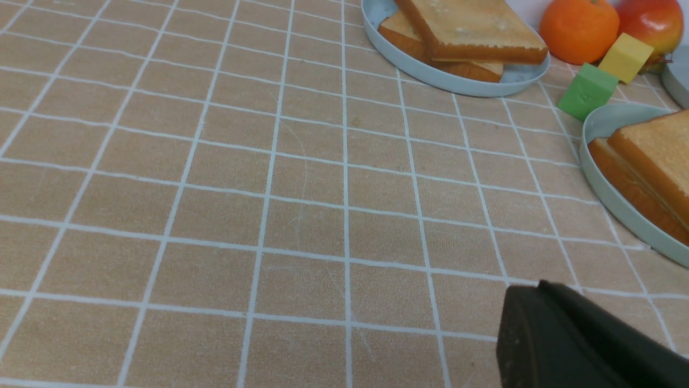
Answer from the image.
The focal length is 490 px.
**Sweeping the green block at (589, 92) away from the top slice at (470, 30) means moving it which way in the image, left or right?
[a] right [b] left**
[a]

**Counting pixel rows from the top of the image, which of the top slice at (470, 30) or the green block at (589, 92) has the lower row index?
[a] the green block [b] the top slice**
[b]

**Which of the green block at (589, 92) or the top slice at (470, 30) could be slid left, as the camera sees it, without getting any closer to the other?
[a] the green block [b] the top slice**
[b]

